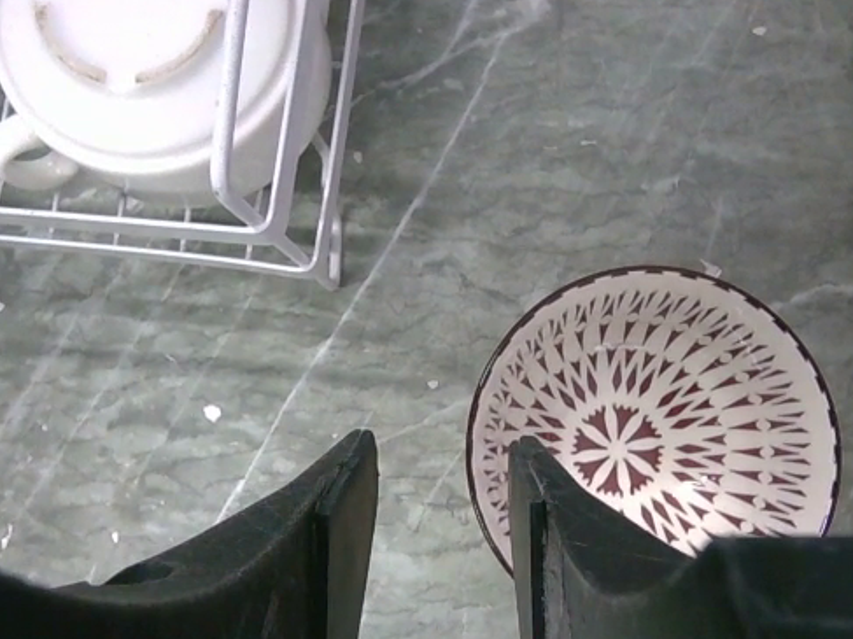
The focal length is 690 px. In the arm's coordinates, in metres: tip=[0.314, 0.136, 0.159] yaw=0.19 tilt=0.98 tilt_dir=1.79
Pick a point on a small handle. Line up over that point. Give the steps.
Small handle: at (9, 140)
Where the gripper would land: (476, 437)
Gap right in the picture ≈ -0.155 m
Gap up in the picture ≈ 0.098 m
Picture right, in the arm's axes = (cos(yaw), sin(yaw)) = (cos(0.19), sin(0.19)) = (0.982, 0.189)
Picture up, in the arm's axes = (-sin(yaw), cos(yaw)) = (-0.189, 0.982)
Move = gap right * picture right + gap up * picture up = -0.155 * (0.982, 0.189) + 0.098 * (-0.189, 0.982) = (-0.171, 0.067) m
Goal = tip + move = (0.314, 0.136) + (-0.171, 0.067) = (0.143, 0.203) m
Distance to move = sqrt((-0.171)^2 + 0.067^2) = 0.184 m
Lined up already (within 0.02 m)? 0.184 >= 0.02, so no
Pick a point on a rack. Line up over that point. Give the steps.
Rack: at (239, 233)
Where the gripper would land: (476, 437)
Gap right in the picture ≈ -0.065 m
Gap up in the picture ≈ 0.058 m
Picture right, in the arm's axes = (cos(yaw), sin(yaw)) = (cos(0.19), sin(0.19)) = (0.982, 0.189)
Picture up, in the arm's axes = (-sin(yaw), cos(yaw)) = (-0.189, 0.982)
Move = gap right * picture right + gap up * picture up = -0.065 * (0.982, 0.189) + 0.058 * (-0.189, 0.982) = (-0.075, 0.045) m
Goal = tip + move = (0.314, 0.136) + (-0.075, 0.045) = (0.239, 0.181) m
Distance to move = sqrt((-0.075)^2 + 0.045^2) = 0.087 m
Lined up already (within 0.02 m)? 0.087 >= 0.02, so no
